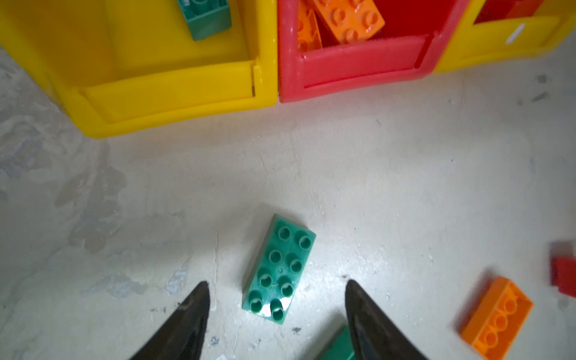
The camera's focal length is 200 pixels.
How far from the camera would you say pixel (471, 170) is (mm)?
189 millimeters
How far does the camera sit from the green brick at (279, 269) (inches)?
5.6 inches
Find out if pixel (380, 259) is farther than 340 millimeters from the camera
nope
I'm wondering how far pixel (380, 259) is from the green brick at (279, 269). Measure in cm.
9.3 centimeters
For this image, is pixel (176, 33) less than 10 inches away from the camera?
yep
